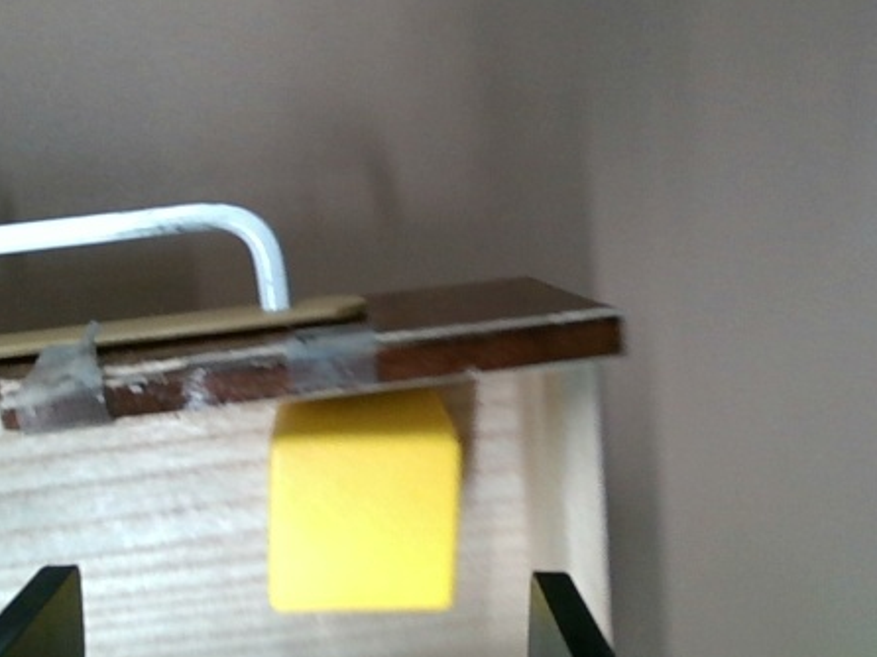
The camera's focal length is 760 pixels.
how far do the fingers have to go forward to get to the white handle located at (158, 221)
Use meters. 0.043 meters ahead.
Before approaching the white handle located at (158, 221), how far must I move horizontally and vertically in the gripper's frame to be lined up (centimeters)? Move 4.2 centimeters to the left and 7.9 centimeters up.
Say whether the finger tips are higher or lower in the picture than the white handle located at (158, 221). The finger tips are lower in the picture.
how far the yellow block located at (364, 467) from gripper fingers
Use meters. Around 0.038 meters, I'd say.
